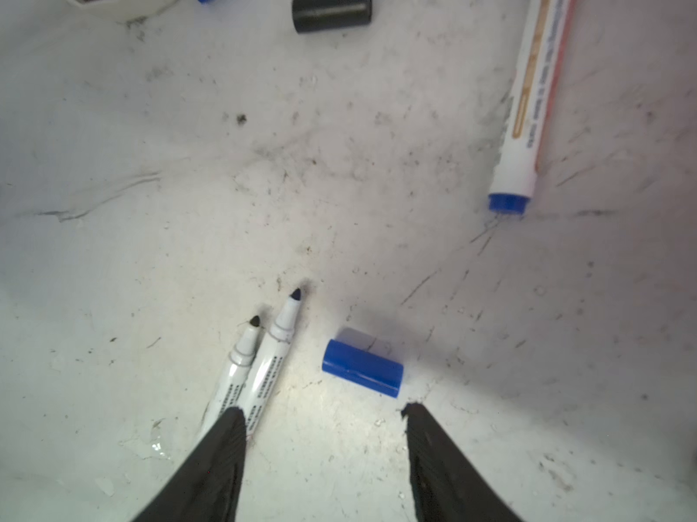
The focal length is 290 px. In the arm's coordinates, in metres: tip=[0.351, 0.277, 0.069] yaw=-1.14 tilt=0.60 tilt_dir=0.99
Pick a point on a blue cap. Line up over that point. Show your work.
Blue cap: pixel (362, 361)
Where the gripper would land: (345, 379)
Offset right in the picture ≈ 0.007 m
Offset up in the picture ≈ 0.007 m
Picture right, in the arm's axes = (cos(yaw), sin(yaw)) = (cos(-1.14), sin(-1.14)) = (0.418, -0.909)
Picture up, in the arm's axes = (-sin(yaw), cos(yaw)) = (0.909, 0.418)
Move = offset right × picture right + offset up × picture up = 0.007 × (0.418, -0.909) + 0.007 × (0.909, 0.418) = (0.009, -0.003) m
Goal = tip + move = (0.351, 0.277) + (0.009, -0.003) = (0.360, 0.274) m
Length of the move = √(0.009² + (-0.003)²) = 0.009 m
Lined up already (within 0.02 m)? 0.009 < 0.02, so yes
